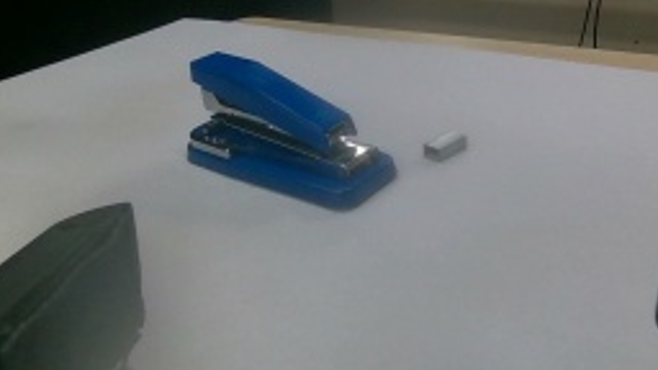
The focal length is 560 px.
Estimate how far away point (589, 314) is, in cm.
20.4
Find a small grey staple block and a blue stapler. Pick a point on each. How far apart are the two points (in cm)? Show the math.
Small grey staple block: pixel (448, 145), depth ≈ 31.7 cm
Blue stapler: pixel (273, 142), depth ≈ 31.1 cm
Difference in the image plane ≈ 9.8 cm
Depth difference = 31.7 − 31.1 = 0.6 cm
Distance = √(difference in the image plane² + depth difference²) = √(9.8² + 0.6²) = 9.8 cm
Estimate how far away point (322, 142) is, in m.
0.288
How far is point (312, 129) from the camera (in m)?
0.288
